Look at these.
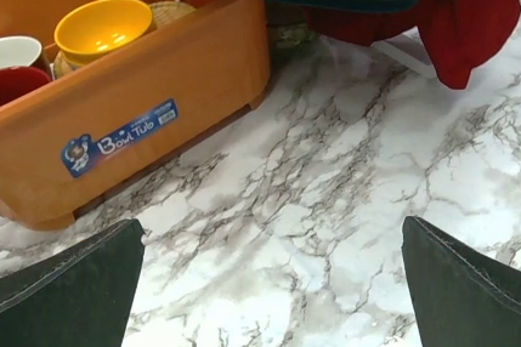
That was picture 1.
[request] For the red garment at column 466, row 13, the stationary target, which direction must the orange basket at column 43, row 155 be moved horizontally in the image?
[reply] right
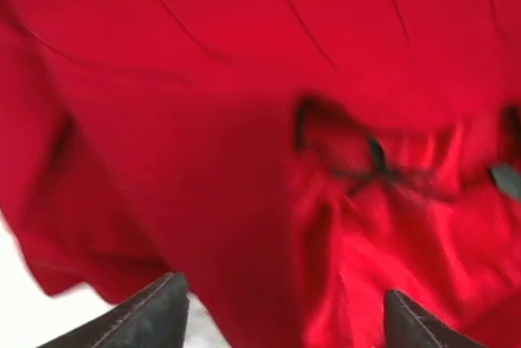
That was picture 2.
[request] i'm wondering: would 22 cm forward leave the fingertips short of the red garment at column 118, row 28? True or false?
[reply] false
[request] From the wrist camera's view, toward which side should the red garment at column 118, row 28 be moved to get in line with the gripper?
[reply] right
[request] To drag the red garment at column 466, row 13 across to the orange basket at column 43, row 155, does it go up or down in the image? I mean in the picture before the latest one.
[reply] down
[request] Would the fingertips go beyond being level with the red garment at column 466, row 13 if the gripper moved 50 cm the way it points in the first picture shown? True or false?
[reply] true
